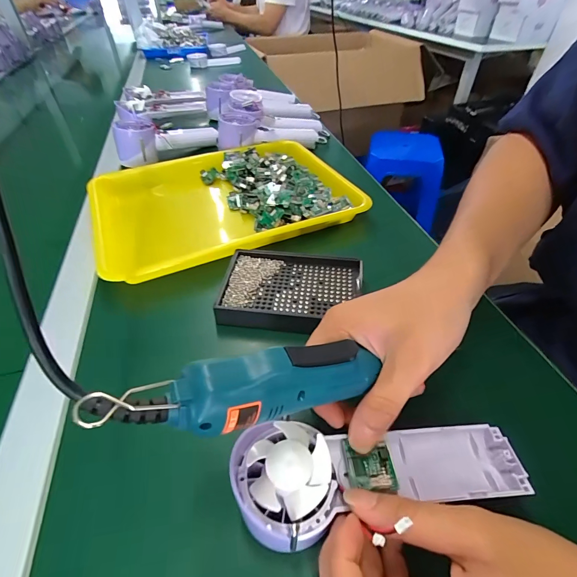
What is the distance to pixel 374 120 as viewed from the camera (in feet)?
4.60

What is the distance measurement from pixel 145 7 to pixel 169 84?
5.464ft

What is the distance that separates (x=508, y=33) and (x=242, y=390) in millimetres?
1643

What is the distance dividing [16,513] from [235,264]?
0.956 feet

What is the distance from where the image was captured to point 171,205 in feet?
1.74

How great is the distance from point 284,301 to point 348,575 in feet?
0.69

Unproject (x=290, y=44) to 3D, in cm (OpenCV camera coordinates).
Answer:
(1.1, -108.8, 146.7)

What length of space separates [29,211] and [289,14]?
1514mm

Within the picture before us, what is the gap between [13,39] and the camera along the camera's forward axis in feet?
3.27

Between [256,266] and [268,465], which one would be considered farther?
[256,266]

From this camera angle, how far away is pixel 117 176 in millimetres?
475

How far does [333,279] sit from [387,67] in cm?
129.9

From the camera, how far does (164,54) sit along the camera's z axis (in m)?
1.05

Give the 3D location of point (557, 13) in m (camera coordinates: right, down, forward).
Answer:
(0.937, -0.955, 1.143)

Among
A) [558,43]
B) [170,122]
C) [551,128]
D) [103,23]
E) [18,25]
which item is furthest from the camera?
[103,23]

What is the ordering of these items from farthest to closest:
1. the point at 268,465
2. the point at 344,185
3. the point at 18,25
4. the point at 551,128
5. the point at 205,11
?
the point at 205,11
the point at 18,25
the point at 344,185
the point at 551,128
the point at 268,465

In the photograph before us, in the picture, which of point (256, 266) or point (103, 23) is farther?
point (103, 23)

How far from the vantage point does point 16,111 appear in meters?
1.02

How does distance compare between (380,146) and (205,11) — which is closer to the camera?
(380,146)

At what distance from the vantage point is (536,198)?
0.930 ft

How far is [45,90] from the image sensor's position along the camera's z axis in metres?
1.12

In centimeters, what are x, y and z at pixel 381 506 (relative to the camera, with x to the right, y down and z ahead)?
(4.8, 11.3, 17.0)

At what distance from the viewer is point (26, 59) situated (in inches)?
41.55
